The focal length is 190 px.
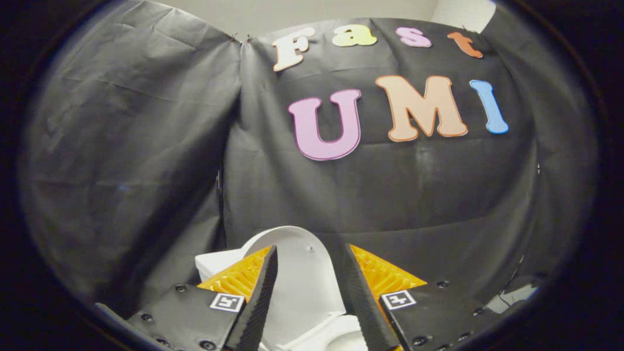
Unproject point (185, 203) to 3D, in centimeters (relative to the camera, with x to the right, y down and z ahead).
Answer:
(-46.6, 11.8, 58.5)

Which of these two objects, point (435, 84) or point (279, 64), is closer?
point (435, 84)

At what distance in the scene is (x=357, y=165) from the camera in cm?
65.3

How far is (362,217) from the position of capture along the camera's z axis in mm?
635

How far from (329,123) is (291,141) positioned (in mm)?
171

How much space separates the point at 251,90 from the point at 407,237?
1011 millimetres

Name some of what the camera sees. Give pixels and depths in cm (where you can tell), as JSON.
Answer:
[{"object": "tank", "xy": [214, 264]}, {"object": "open bowl", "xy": [344, 348]}, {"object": "white toilet lid", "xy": [309, 283], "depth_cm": 44.7}]

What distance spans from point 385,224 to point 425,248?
19.4cm

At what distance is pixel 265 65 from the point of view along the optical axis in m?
0.850

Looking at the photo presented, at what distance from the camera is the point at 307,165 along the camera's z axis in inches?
28.20

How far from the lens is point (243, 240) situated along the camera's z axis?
0.726 meters

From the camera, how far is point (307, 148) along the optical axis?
0.720 metres

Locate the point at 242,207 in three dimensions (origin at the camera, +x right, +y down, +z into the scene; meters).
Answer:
(-0.286, 0.154, 0.744)

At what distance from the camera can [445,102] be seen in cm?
54.2

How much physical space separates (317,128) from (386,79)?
0.368 metres

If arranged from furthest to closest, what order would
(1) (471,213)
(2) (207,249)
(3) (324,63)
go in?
(3) (324,63) > (2) (207,249) > (1) (471,213)

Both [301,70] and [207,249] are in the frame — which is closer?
[207,249]

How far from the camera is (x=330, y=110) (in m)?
0.701
